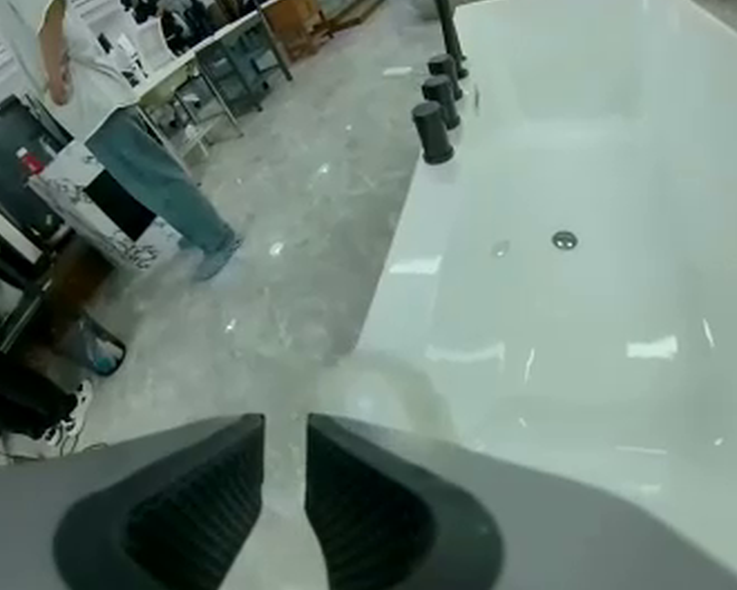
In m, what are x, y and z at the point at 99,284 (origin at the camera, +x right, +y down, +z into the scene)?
(-1.759, -0.026, 1.785)

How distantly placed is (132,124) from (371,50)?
252.7cm

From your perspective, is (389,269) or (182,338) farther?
(182,338)

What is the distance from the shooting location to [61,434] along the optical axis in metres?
1.055

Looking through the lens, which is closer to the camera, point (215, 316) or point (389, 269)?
point (389, 269)

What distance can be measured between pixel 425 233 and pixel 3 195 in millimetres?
2695

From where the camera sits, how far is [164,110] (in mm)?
2331

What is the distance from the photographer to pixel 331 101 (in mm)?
2201

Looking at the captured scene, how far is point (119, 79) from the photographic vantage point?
850mm

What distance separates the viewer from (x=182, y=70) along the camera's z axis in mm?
1833

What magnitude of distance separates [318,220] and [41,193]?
162.8 centimetres

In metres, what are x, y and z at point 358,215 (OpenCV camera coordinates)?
(-0.035, -0.324, 1.373)

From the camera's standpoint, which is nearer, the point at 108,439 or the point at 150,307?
the point at 108,439

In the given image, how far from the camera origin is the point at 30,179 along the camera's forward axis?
1.199m

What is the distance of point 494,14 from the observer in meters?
0.942

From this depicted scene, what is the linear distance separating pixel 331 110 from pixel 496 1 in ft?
4.611

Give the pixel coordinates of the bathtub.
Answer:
(680, 284)

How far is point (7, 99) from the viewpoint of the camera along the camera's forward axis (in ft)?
3.822
